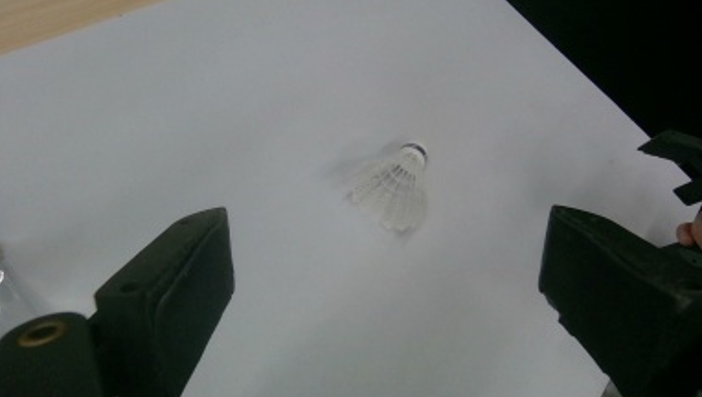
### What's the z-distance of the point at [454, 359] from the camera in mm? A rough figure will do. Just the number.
302

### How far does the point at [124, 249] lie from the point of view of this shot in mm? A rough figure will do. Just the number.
264

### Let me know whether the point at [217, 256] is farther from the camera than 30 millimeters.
yes

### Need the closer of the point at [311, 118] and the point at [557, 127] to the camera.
point at [311, 118]

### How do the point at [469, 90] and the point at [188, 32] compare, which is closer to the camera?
point at [188, 32]

